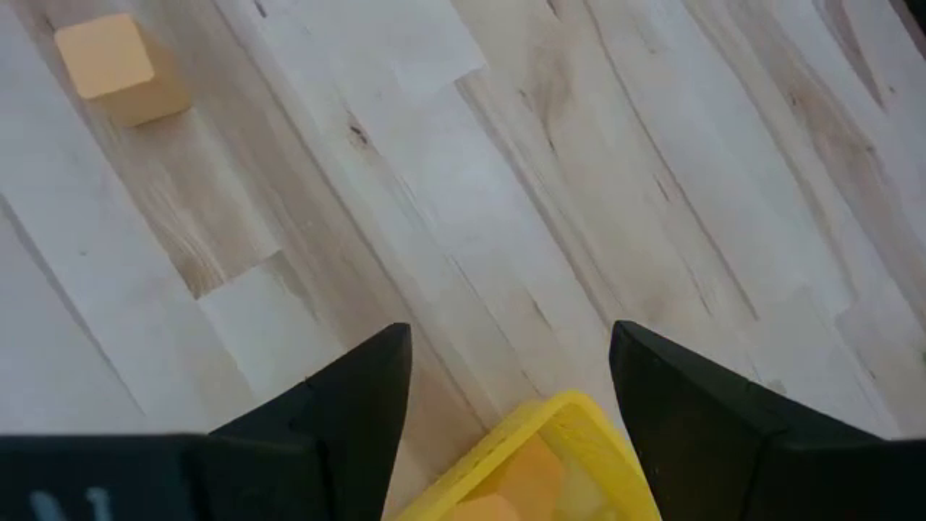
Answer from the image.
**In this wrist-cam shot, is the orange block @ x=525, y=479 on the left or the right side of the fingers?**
right

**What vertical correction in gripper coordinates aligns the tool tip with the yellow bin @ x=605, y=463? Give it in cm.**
9 cm down

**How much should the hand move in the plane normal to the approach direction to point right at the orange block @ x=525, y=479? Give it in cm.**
1 cm right, 10 cm down

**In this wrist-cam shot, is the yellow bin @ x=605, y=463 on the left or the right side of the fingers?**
right

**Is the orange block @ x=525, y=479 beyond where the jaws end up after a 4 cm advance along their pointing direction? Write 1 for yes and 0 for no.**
1

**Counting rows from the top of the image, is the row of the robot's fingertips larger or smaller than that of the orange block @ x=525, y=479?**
smaller

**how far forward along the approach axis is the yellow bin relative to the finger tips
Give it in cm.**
5 cm

